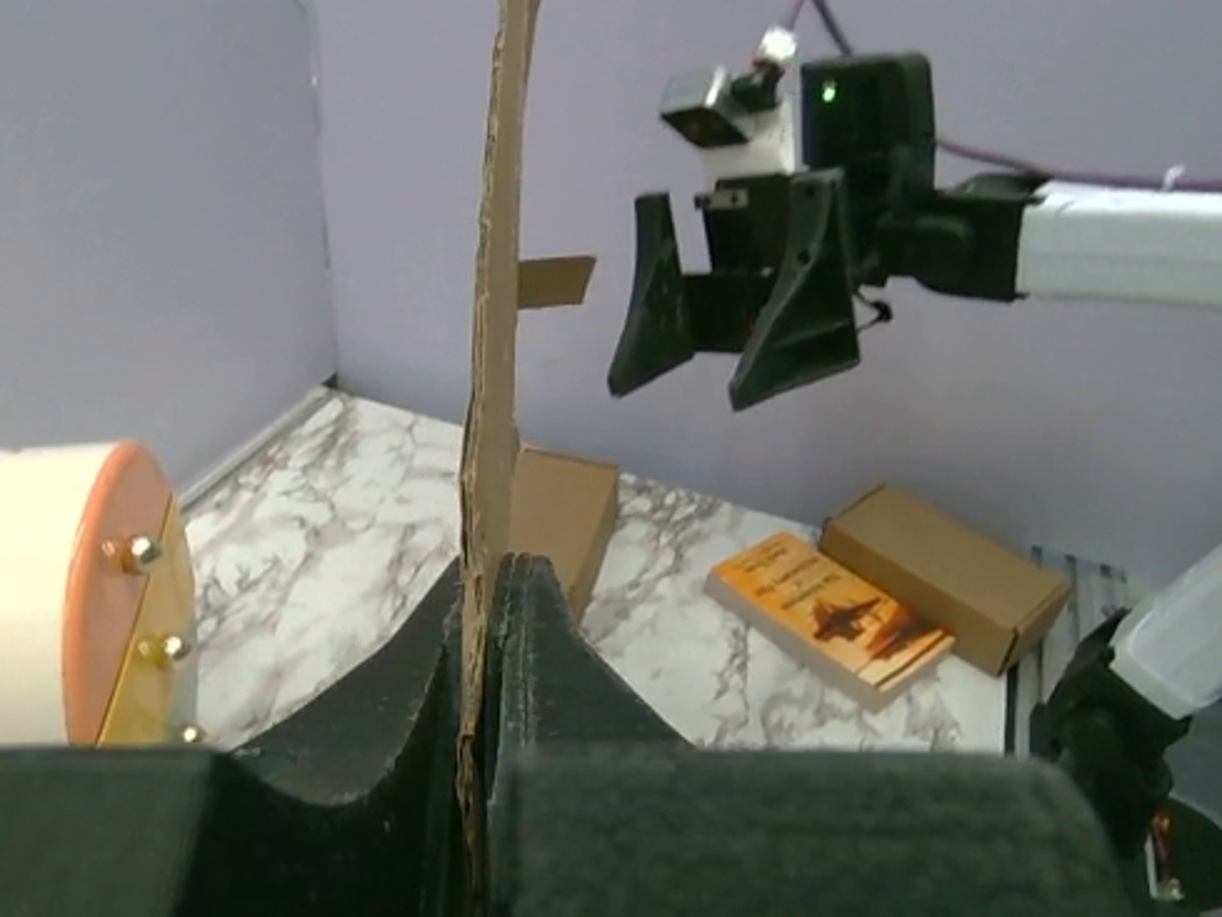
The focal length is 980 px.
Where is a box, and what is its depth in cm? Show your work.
Position in the image: (938, 565)
Edge pixels: (831, 518), (1043, 635)
Apparent size = sqrt((1043 - 831)**2 + (635 - 518)**2) = 242 px
Actual size ~ 19.0 cm
Distance = focal length * actual size / apparent size = 980 * 19.0 / 242 = 76.9 cm
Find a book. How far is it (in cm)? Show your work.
Position in the image: (815, 605)
Edge pixels: (735, 554), (918, 676)
Apparent size = sqrt((918 - 735)**2 + (676 - 554)**2) = 220 px
Actual size ~ 18.0 cm
Distance = focal length * actual size / apparent size = 980 * 18.0 / 220 = 80.2 cm
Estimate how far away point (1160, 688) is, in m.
0.562
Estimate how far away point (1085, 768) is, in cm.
59.1
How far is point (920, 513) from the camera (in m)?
0.871
